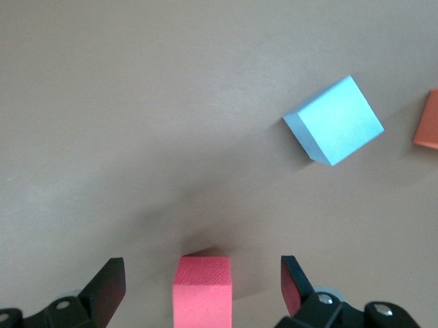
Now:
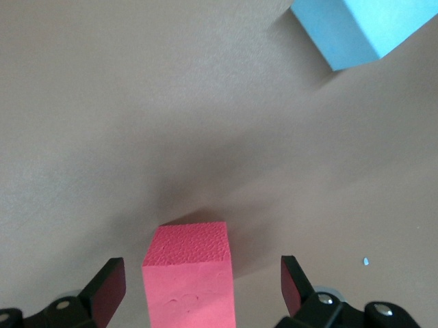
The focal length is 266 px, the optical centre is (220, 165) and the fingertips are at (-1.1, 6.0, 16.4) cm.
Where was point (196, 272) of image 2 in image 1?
[208, 292]
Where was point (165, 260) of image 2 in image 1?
[188, 281]
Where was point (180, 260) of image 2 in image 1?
[198, 282]
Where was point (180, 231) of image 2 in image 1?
[197, 261]
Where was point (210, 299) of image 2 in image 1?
[216, 311]
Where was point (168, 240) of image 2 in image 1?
[189, 267]
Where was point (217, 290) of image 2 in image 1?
[221, 305]
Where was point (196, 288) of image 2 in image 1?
[207, 303]
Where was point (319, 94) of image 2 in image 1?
[300, 173]
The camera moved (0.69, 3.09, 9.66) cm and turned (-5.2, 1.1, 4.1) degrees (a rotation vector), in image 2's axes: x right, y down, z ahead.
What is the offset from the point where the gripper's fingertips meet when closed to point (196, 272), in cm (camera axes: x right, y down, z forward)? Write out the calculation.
In image 1: (208, 292)
Lens distortion: small
Corrected for the turn = (208, 292) rotated by (5.2, -1.1, -4.1) degrees = (211, 264)
Disparity in x = 211 - 196 = 15 px
Pixels from centre = 211 - 220 = -9 px
Depth = (focal length × move right - pixels from centre × move ahead) / disparity = (266 × 0.69 - (-9) × 9.66) / 15 = (183.54 - (-86.94)) / 15 = 270.48 / 15 = 18.0 cm
Right of the camera = (x - centre x) × depth / focal length = (196 - 220) × 18.0 / 266 = -1.6 cm
Down from the camera = (y - centre y) × depth / focal length = (272 - 165) × 18.0 / 266 = 7.2 cm
From the fingertips = (right, down, depth) - fingertips = (-1.6, 7.2, 18.0) - (-1.1, 6.0, 16.4) = (-0.5, 1.2, 1.6) cm
Between the fingers? no
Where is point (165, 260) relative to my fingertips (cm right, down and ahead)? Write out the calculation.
In image 1: (188, 281)
Lens distortion: small
Corrected for the turn = (188, 281) rotated by (5.2, -1.1, -4.1) degrees = (191, 256)
Disparity in x = 191 - 165 = 26 px
Pixels from centre = 191 - 220 = -29 px
Depth = (focal length × move right - pixels from centre × move ahead) / disparity = (266 × 0.69 - (-29) × 9.66) / 26 = (183.54 - (-280.14)) / 26 = 463.68 / 26 = 17.8 cm
Right of the camera = (x - centre x) × depth / focal length = (165 - 220) × 17.8 / 266 = -3.7 cm
Down from the camera = (y - centre y) × depth / focal length = (260 - 165) × 17.8 / 266 = 6.4 cm
From the fingertips = (right, down, depth) - fingertips = (-3.7, 6.4, 17.8) - (-1.1, 6.0, 16.4) = (-2.6, 0.4, 1.4) cm
Between the fingers? maybe
